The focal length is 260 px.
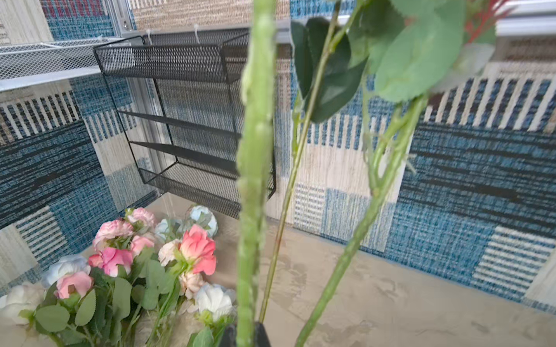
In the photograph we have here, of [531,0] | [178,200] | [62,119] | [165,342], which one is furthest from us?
[178,200]

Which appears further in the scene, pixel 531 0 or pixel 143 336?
pixel 143 336

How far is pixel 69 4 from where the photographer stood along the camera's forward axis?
51.5 centimetres

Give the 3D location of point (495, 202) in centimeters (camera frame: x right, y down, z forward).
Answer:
(32.7, 4.4, 44.7)

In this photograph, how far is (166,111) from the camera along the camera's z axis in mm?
660

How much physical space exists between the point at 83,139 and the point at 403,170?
0.683 meters

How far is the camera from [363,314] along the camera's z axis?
0.431m

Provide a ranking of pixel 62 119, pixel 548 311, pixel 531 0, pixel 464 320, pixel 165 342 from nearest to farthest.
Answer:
1. pixel 531 0
2. pixel 165 342
3. pixel 464 320
4. pixel 548 311
5. pixel 62 119

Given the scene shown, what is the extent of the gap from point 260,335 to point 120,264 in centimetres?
43.4

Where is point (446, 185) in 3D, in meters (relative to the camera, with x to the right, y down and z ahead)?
(0.269, 0.021, 0.468)

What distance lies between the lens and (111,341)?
0.338 meters

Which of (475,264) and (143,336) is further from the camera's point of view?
(475,264)

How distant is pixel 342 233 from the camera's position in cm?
58.7

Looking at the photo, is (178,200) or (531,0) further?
(178,200)

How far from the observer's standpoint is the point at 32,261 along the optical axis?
507 millimetres

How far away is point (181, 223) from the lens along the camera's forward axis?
1.822 ft

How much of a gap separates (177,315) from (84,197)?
0.402 m

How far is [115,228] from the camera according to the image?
1.529ft

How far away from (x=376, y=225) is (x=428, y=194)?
107mm

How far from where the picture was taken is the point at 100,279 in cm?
43.8

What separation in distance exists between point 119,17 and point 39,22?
0.168 metres

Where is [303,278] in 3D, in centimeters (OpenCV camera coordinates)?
(4.5, 18.5, 48.9)

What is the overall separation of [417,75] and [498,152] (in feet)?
1.253
